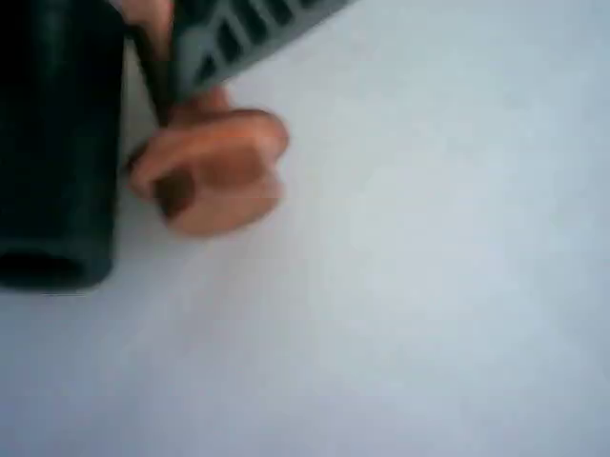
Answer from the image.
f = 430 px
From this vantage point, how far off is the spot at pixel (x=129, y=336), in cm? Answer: 16.5 centimeters
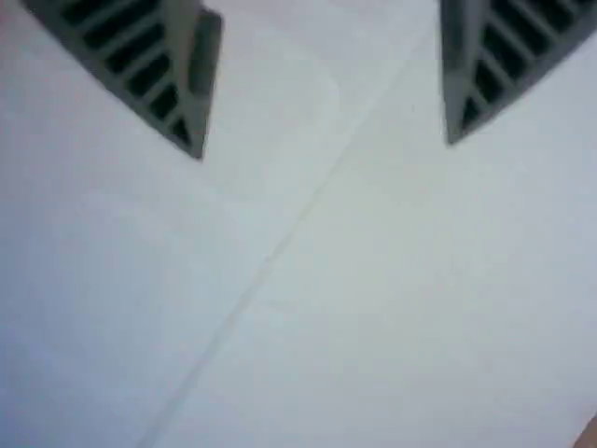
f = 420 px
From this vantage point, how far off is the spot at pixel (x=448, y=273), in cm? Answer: 27.6 centimeters
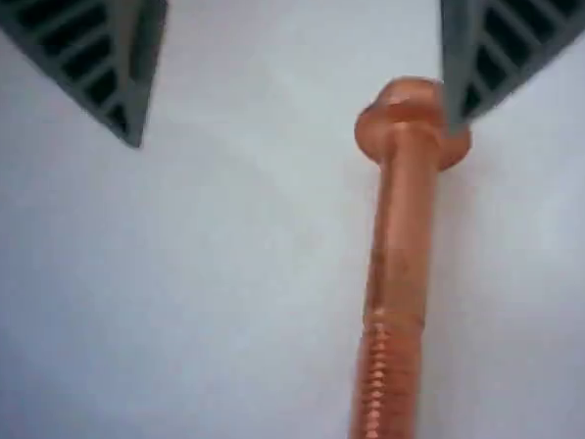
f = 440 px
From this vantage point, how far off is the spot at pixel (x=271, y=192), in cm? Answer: 17.5 centimeters
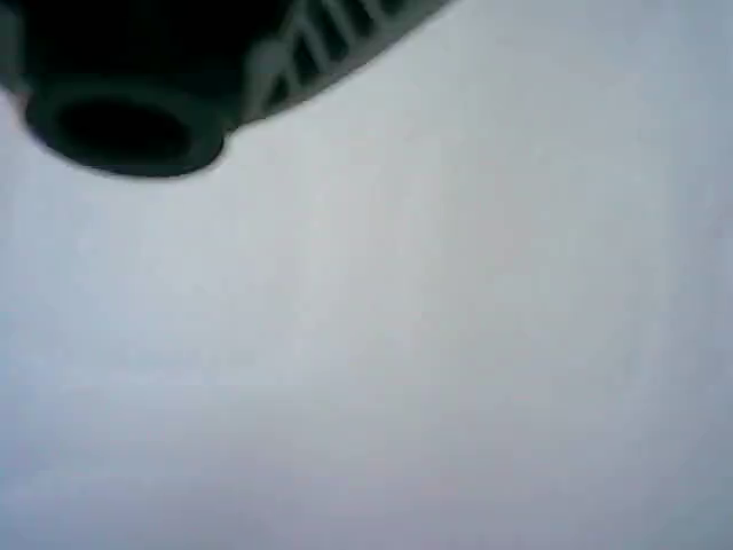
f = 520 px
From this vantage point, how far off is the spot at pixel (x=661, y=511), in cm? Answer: 24.1 centimeters
